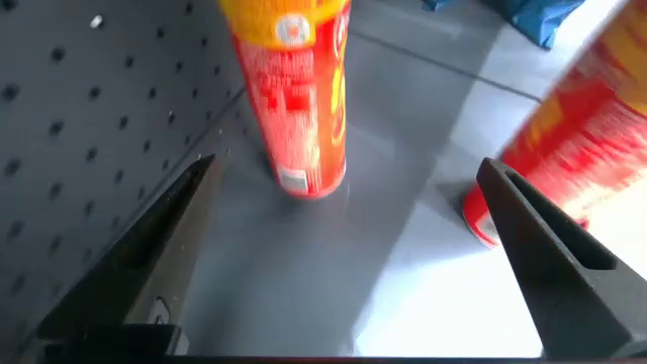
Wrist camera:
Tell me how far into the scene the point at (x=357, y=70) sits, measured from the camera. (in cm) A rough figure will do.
~36 centimeters

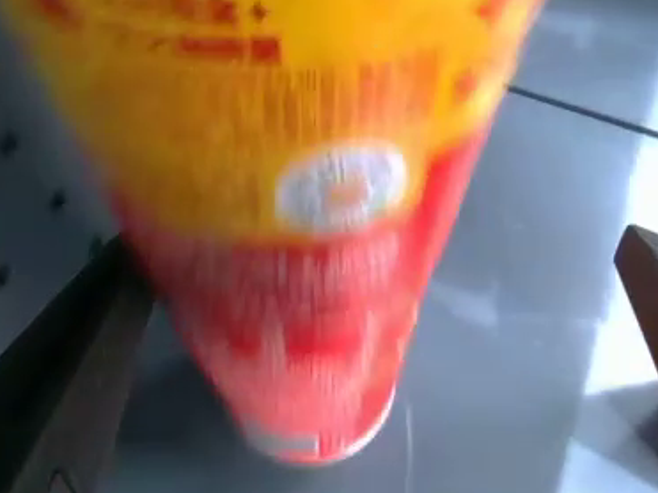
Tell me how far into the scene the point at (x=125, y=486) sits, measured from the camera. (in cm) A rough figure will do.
~20 centimeters

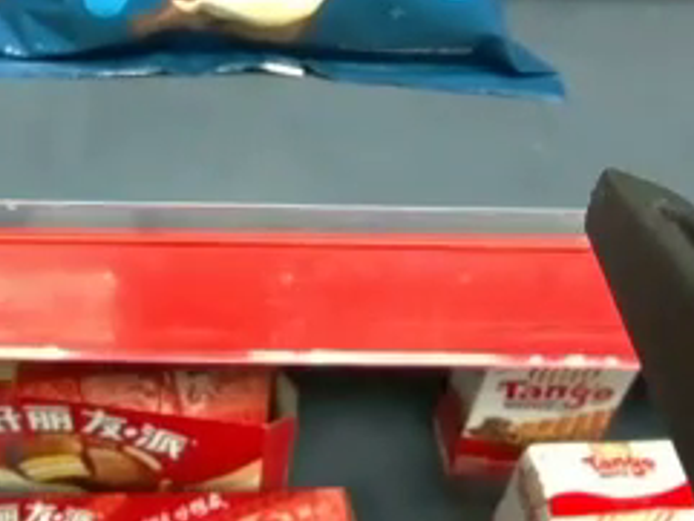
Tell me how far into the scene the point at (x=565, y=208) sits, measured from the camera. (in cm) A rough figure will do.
~30 centimeters

